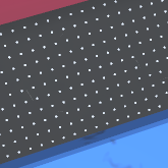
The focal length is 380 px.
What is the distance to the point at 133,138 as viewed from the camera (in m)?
0.199

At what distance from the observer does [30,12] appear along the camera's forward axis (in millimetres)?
903

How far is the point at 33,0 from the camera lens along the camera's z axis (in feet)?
2.529

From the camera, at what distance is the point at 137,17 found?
949 mm

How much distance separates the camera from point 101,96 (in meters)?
0.965
